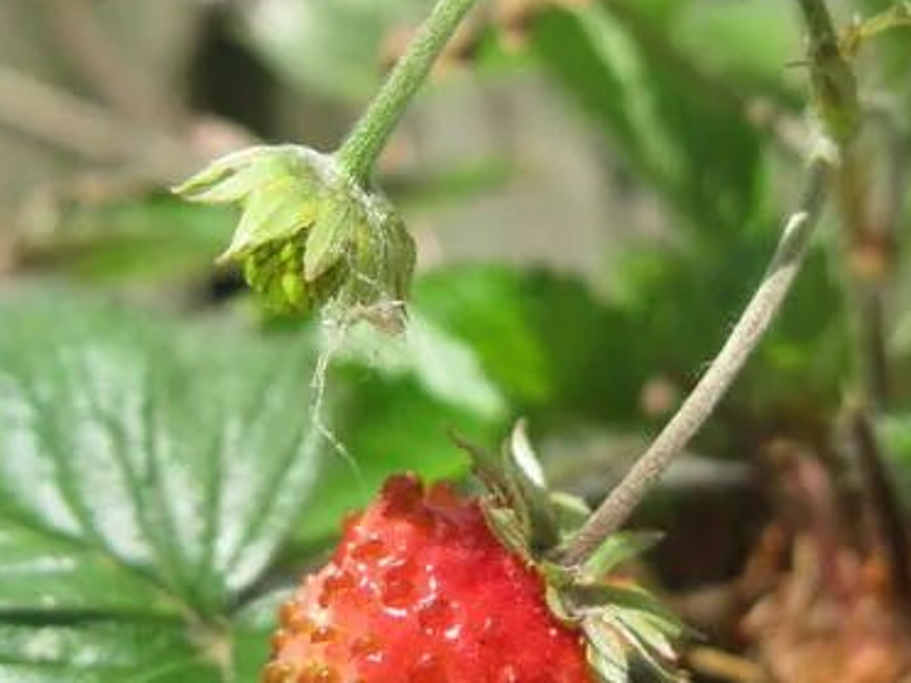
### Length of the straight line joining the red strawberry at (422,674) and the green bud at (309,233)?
2.5cm

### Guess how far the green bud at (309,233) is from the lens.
16.0cm

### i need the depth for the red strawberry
16.6cm

